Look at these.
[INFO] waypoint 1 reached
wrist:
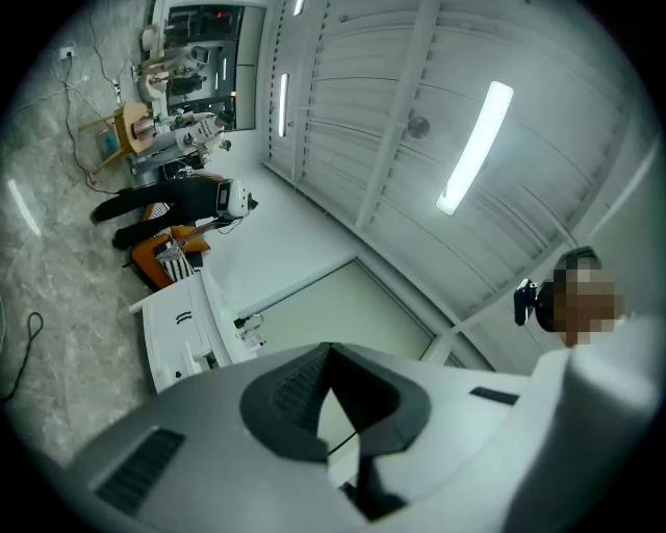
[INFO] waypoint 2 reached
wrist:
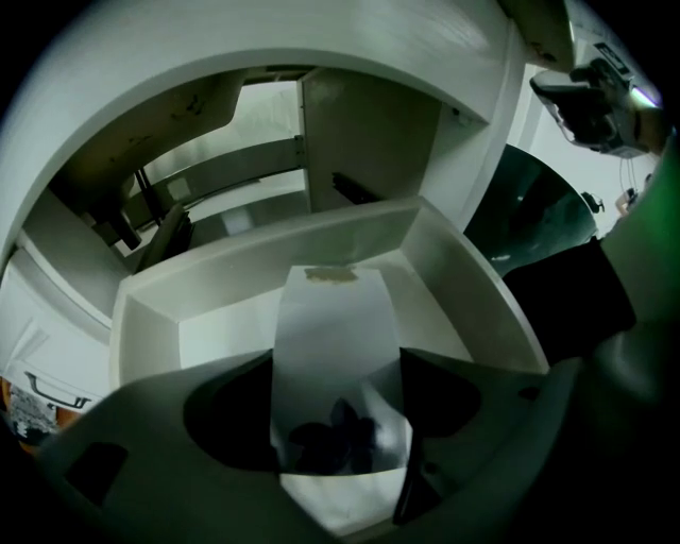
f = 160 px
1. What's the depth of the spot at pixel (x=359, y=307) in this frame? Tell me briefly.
I'd estimate 0.10 m.
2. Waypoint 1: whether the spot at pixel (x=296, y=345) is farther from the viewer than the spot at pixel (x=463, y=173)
Yes.
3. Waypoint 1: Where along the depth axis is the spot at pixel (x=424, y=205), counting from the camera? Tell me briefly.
The camera is 1.58 m from the spot at pixel (x=424, y=205).
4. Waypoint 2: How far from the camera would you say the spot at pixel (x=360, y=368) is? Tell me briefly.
Estimated at 0.08 m.
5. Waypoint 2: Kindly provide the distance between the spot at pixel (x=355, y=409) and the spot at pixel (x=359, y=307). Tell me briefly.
roughly 0.06 m
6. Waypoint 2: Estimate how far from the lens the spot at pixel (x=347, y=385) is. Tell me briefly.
Roughly 0.07 m from the viewpoint.
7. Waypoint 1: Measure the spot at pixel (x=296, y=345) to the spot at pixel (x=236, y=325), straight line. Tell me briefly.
The distance is about 0.60 m.
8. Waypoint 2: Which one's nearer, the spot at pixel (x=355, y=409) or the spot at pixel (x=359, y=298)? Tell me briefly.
The spot at pixel (x=355, y=409) is closer to the camera.
